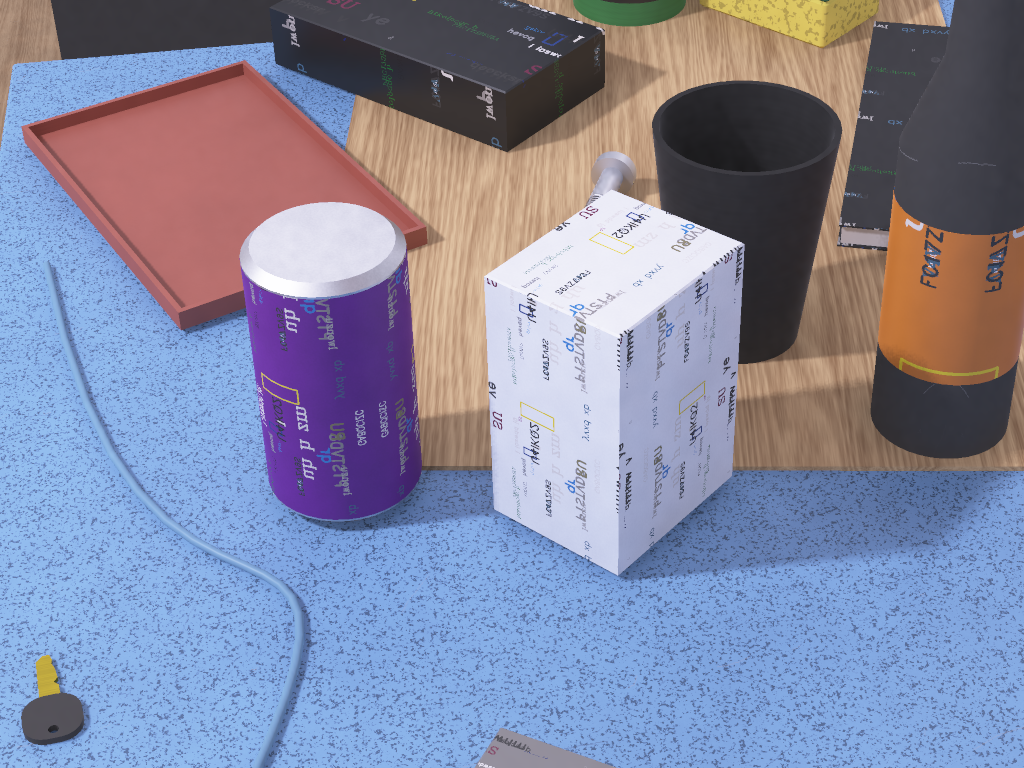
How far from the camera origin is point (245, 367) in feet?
3.02

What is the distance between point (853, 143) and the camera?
103.9cm

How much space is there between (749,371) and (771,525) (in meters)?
0.10

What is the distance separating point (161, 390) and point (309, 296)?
0.590 ft

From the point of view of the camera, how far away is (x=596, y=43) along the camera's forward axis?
1095mm

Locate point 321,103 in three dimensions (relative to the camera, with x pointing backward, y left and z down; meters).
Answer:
(-1.119, 0.108, -0.159)

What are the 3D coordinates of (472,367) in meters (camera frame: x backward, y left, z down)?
(-0.912, 0.018, -0.008)

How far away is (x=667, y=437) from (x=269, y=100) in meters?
0.42

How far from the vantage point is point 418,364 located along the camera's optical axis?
3.002 ft

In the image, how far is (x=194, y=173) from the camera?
1051 mm

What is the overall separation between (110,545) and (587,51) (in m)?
0.42

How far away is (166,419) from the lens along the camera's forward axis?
35.07 inches

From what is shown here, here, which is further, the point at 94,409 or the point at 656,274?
the point at 94,409

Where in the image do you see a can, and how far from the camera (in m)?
(333,359), 0.772 m

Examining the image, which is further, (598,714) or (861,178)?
(861,178)

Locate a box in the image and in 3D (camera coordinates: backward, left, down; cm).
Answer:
(447, 60), at (-107.2, 3.5, -17.6)

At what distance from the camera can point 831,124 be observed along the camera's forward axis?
87.0cm

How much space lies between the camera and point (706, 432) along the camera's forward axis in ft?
2.65

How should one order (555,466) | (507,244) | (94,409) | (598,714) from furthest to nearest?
1. (507,244)
2. (94,409)
3. (555,466)
4. (598,714)
